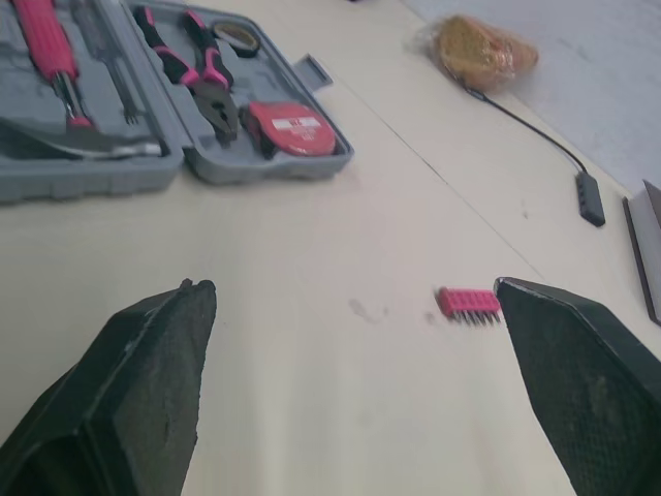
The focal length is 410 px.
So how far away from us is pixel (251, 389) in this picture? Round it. 18cm
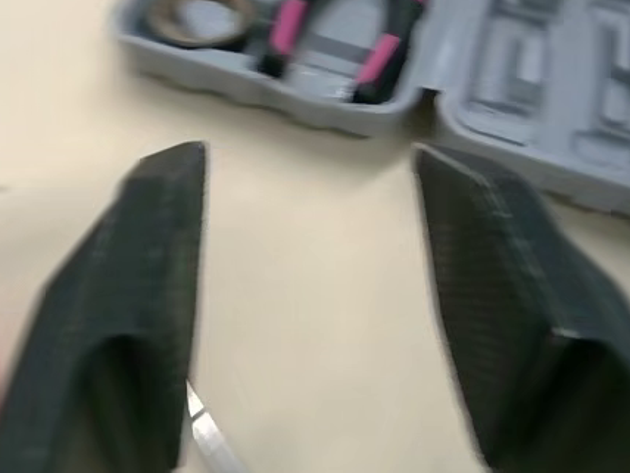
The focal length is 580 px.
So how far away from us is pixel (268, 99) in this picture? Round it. 21cm
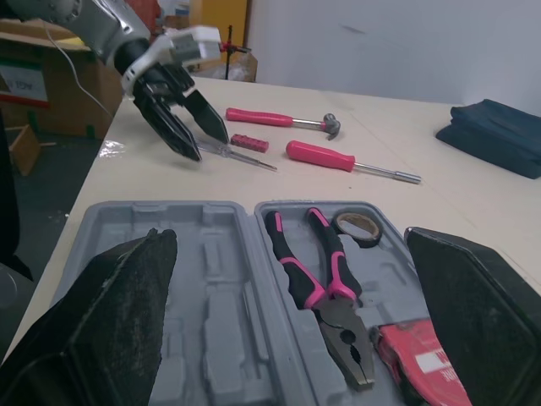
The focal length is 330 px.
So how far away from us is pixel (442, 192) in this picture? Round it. 41cm
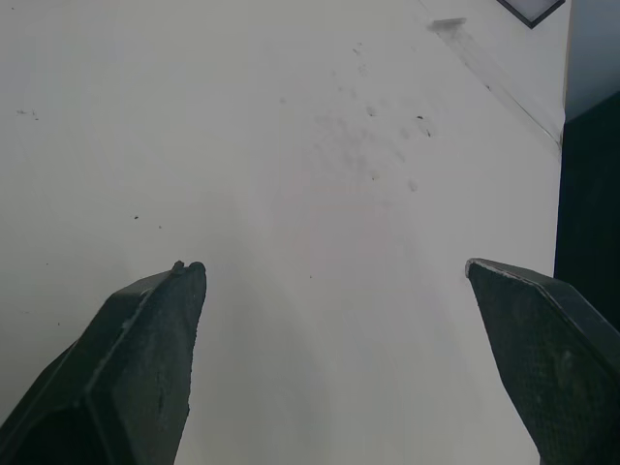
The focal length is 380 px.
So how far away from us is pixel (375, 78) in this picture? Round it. 27cm
